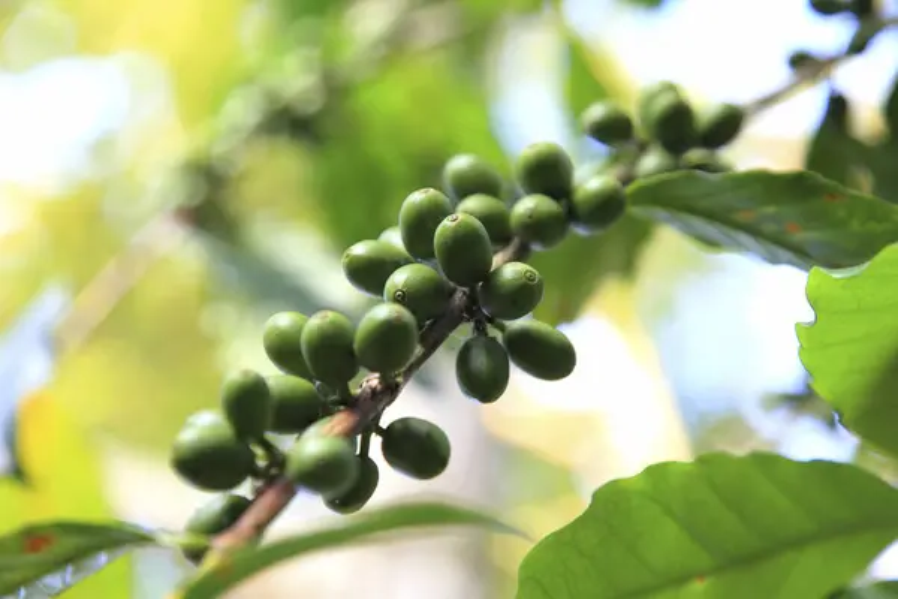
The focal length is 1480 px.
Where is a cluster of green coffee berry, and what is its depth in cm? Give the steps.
Location: (395, 336)
Endpoints: (189, 524), (611, 178)
Size in the image = sqrt((611 - 189)**2 + (524 - 178)**2) = 546 px
True size ~ 10.2 cm
Distance from the camera = focal length * true size / size in the image = 1480 * 10.2 / 546 = 27.6 cm
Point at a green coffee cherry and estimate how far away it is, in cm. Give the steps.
Location: (211, 452)
Endpoints: (181, 429), (244, 479)
Size in the image = sqrt((244 - 181)**2 + (479 - 429)**2) = 80 px
True size ~ 1.4 cm
Distance from the camera = focal length * true size / size in the image = 1480 * 1.4 / 80 = 25.9 cm
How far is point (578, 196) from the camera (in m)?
0.321
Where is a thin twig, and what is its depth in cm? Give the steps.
Location: (355, 418)
Endpoints: (211, 562), (526, 244)
Size in the image = sqrt((526 - 211)**2 + (562 - 244)**2) = 448 px
True size ~ 8.0 cm
Distance from the camera = focal length * true size / size in the image = 1480 * 8.0 / 448 = 26.4 cm
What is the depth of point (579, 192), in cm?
32.1
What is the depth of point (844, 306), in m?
0.275
